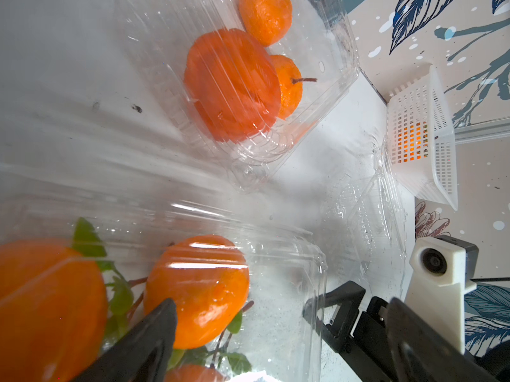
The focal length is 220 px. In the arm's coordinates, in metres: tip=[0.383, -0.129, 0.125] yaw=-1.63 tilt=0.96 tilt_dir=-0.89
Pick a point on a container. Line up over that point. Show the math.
Container: pixel (41, 212)
Where the gripper would land: (212, 279)
Error right in the image ≈ -0.076 m
Error up in the image ≈ 0.040 m
Image right, in the arm's axes = (cos(yaw), sin(yaw)) = (cos(-1.63), sin(-1.63)) = (-0.059, -0.998)
Image up, in the arm's axes = (-sin(yaw), cos(yaw)) = (0.998, -0.059)
Move = error right · image right + error up · image up = -0.076 · (-0.059, -0.998) + 0.040 · (0.998, -0.059) = (0.044, 0.073) m
Target = tip + move = (0.383, -0.129) + (0.044, 0.073) = (0.427, -0.056) m
Distance to move = √(0.044² + 0.073²) = 0.085 m
Lined up before moving (within 0.02 m)? 0.085 ≥ 0.02, so no
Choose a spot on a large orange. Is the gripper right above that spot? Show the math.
Large orange: pixel (230, 80)
Where the gripper would land: (212, 279)
Error right in the image ≈ 0.005 m
Error up in the image ≈ 0.122 m
Image right, in the arm's axes = (cos(yaw), sin(yaw)) = (cos(-1.63), sin(-1.63)) = (-0.059, -0.998)
Image up, in the arm's axes = (-sin(yaw), cos(yaw)) = (0.998, -0.059)
Move = error right · image right + error up · image up = 0.005 · (-0.059, -0.998) + 0.122 · (0.998, -0.059) = (0.121, -0.012) m
Target = tip + move = (0.383, -0.129) + (0.121, -0.012) = (0.504, -0.141) m
Distance to move = √(0.121² + (-0.012)²) = 0.122 m
Lined up (within 0.02 m)? 0.122 ≥ 0.02, so no
